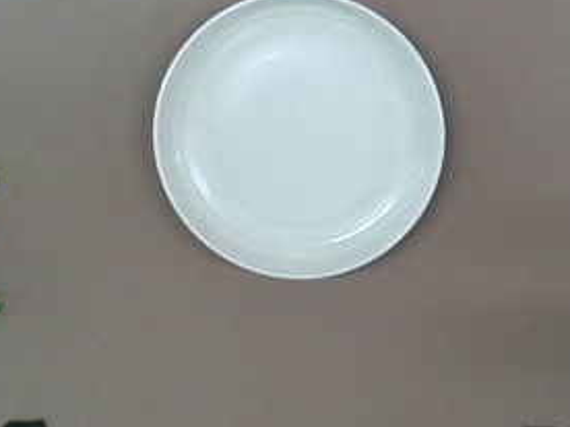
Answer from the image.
<question>What's the camera's distance to the surface at (296, 409)?
(A) 61.3 cm (B) 121.9 cm (C) 30.9 cm</question>
<answer>(A) 61.3 cm</answer>
<question>What's the camera's distance to the surface at (141, 359)?
(A) 34.1 cm (B) 61.8 cm</question>
<answer>(B) 61.8 cm</answer>
<question>What's the camera's distance to the surface at (91, 149)?
(A) 36.1 cm (B) 58.4 cm</question>
<answer>(B) 58.4 cm</answer>
<question>What's the camera's distance to the surface at (3, 316)?
(A) 62.1 cm (B) 128.4 cm</question>
<answer>(A) 62.1 cm</answer>
